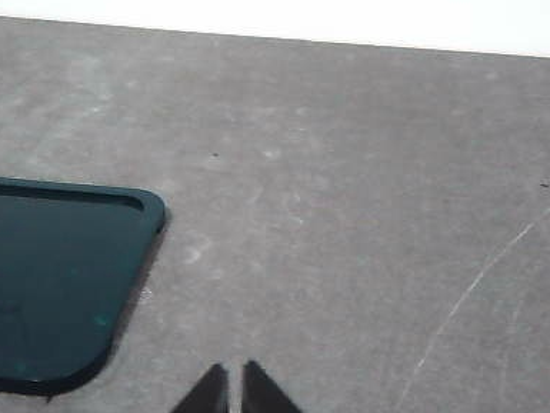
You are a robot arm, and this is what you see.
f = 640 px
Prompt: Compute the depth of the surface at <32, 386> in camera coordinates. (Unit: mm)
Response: ~262 mm

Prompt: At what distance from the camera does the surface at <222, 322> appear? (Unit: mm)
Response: ~310 mm

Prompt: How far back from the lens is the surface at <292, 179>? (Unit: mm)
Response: ~439 mm

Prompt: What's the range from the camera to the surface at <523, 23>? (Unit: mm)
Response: ~676 mm

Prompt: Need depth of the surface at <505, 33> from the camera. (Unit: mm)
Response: ~682 mm

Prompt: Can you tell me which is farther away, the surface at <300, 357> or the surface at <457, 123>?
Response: the surface at <457, 123>

